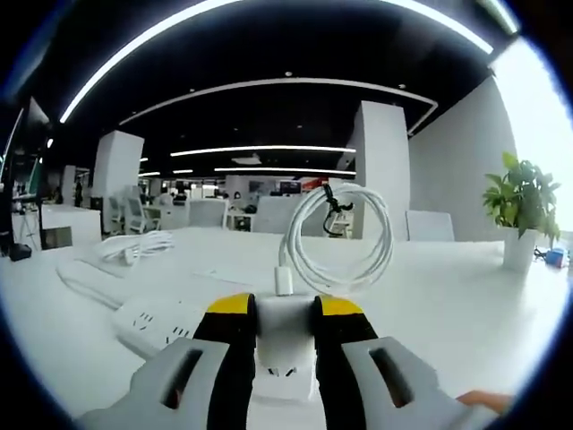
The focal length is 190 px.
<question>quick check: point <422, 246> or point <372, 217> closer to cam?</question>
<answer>Point <422, 246></answer>
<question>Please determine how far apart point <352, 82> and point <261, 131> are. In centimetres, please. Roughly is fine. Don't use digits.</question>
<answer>Two hundred thirty-seven centimetres</answer>
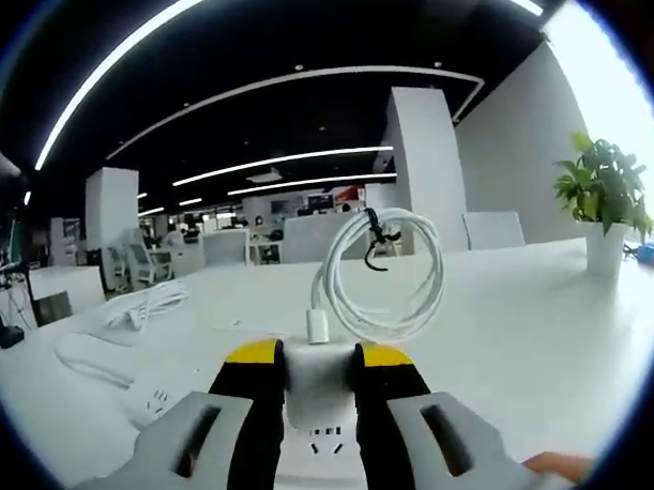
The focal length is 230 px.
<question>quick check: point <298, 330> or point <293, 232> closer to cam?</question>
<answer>Point <298, 330></answer>
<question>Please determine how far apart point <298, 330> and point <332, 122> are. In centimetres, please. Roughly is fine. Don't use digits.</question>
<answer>Three hundred sixty-four centimetres</answer>
